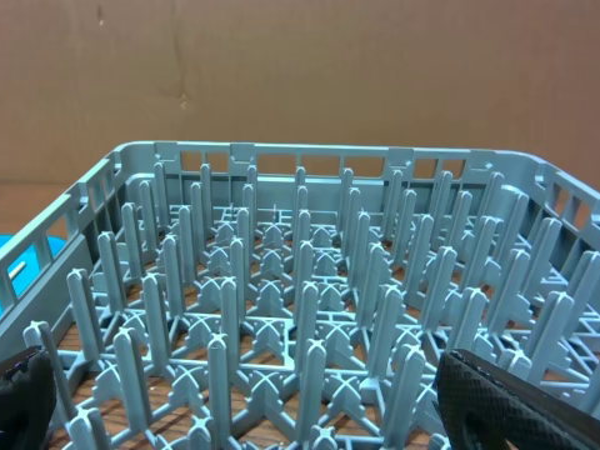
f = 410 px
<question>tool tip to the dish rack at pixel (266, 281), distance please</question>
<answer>277 millimetres</answer>
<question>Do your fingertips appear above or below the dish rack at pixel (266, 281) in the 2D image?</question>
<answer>below</answer>
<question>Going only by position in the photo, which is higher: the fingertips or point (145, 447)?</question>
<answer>the fingertips</answer>
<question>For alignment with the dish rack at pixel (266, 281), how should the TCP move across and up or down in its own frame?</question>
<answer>18 millimetres right, then 131 millimetres down</answer>
